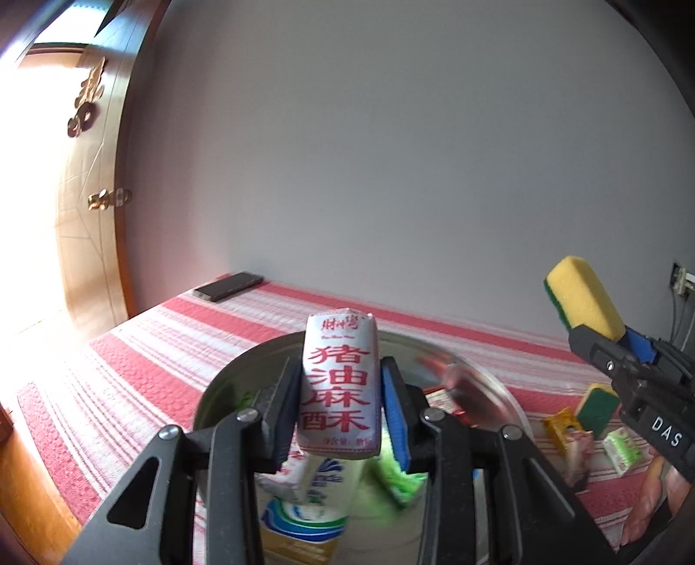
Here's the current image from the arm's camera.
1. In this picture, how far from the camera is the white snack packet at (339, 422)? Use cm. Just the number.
9.4
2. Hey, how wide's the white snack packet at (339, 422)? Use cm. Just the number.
3.3
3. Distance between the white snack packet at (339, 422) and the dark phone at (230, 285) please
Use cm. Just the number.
49.9
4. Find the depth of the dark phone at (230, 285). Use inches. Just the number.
20.9
